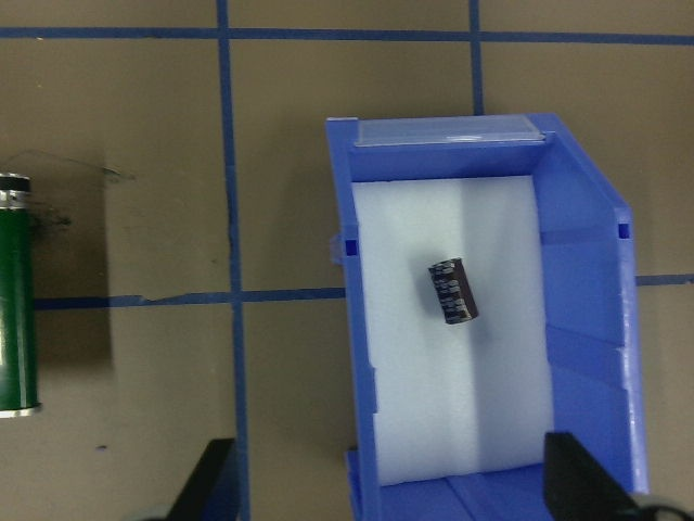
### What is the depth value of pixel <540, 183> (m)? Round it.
Approximately 0.46 m

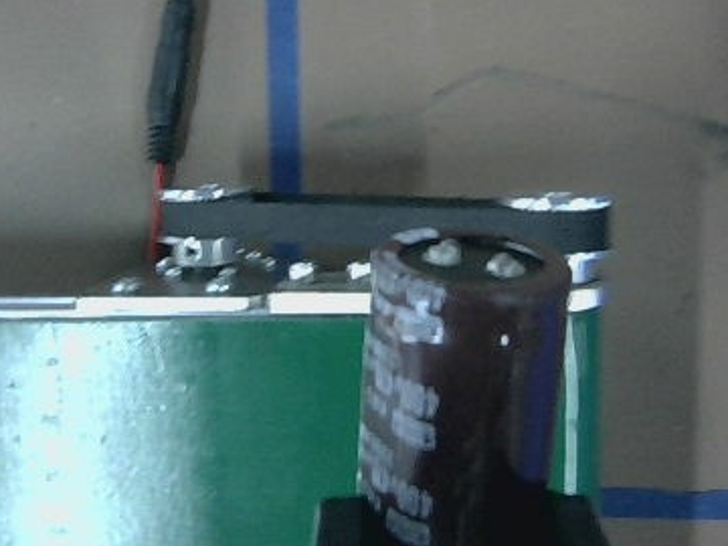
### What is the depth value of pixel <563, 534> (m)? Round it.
Approximately 0.15 m

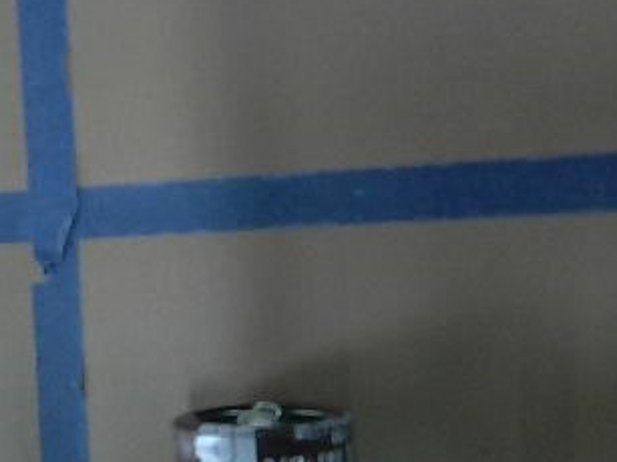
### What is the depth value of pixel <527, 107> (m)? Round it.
Approximately 0.17 m

